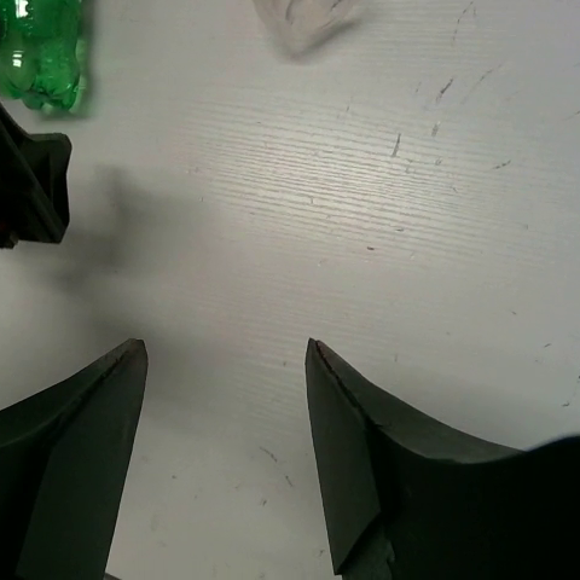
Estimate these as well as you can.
Straight-line range from the fingertips to the green plastic bottle: 0.303 metres.
